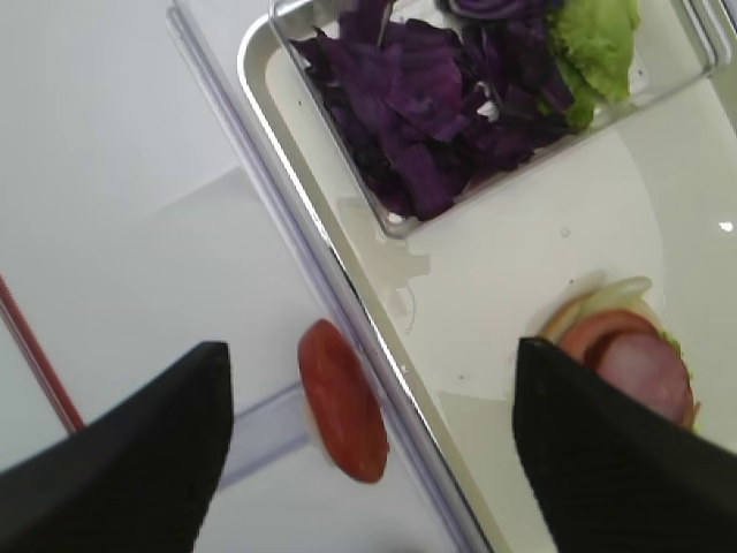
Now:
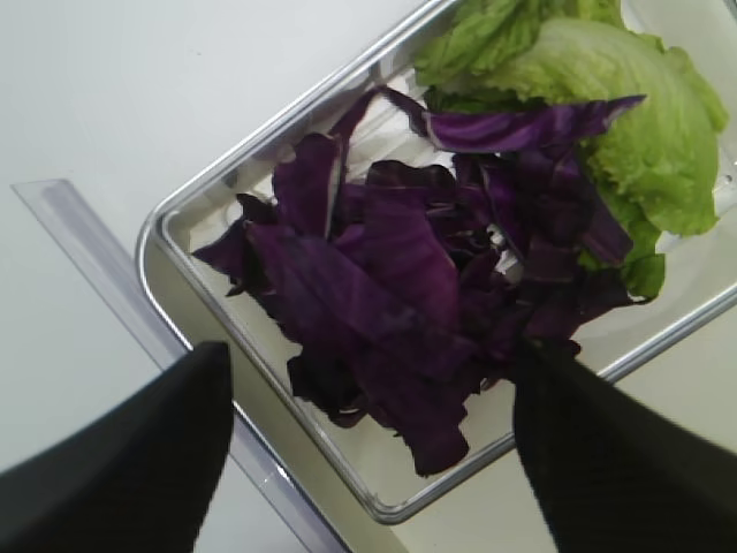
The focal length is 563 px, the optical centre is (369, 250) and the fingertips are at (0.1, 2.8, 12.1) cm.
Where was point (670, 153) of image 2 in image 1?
[602, 32]
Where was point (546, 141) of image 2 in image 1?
[526, 10]
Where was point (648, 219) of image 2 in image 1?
[586, 81]
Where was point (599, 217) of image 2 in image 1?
[554, 78]
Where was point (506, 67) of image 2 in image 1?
out of view
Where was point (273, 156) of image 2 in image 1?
out of view
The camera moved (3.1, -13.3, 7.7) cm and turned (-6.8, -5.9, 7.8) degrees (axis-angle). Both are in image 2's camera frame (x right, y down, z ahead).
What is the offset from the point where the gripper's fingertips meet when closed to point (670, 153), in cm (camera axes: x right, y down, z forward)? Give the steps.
In image 1: (602, 32)
Lens distortion: small
Without the rotation = (602, 32) rotated by (6.8, 5.9, -7.8) degrees = (649, -100)
Disparity in y = -100 - 153 = -253 px
Pixels from centre = -100 - 250 = -350 px
Depth = (focal length * move down - pixels from centre * move ahead) / disparity = (563 * (-13.3) - (-350) * 7.7) / (-253) = (-7487.9 - (-2695)) / (-253) = -4792.9 / (-253) = 18.9 cm
Right of the camera = (x - centre x) * depth / focal length = (670 - 369) * 18.9 / 563 = 10.1 cm
Down from the camera = (y - centre y) * depth / focal length = (153 - 250) * 18.9 / 563 = -3.3 cm
From the fingertips = (right, down, depth) - fingertips = (10.1, -3.3, 18.9) - (0.1, 2.8, 12.1) = (10.0, -6.1, 6.8) cm
Between the fingers? no
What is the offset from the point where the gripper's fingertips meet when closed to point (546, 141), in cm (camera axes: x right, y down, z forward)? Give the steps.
In image 1: (526, 10)
Lens distortion: small
Without the rotation = (526, 10) rotated by (6.8, 5.9, -7.8) degrees = (560, -109)
Disparity in y = -109 - 141 = -250 px
Pixels from centre = -109 - 250 = -359 px
Depth = (focal length * move down - pixels from centre * move ahead) / disparity = (563 * (-13.3) - (-359) * 7.7) / (-250) = (-7487.9 - (-2764.3)) / (-250) = -4723.6 / (-250) = 18.9 cm
Right of the camera = (x - centre x) * depth / focal length = (546 - 369) * 18.9 / 563 = 5.9 cm
Down from the camera = (y - centre y) * depth / focal length = (141 - 250) * 18.9 / 563 = -3.7 cm
From the fingertips = (right, down, depth) - fingertips = (5.9, -3.7, 18.9) - (0.1, 2.8, 12.1) = (5.8, -6.5, 6.8) cm
Between the fingers? no
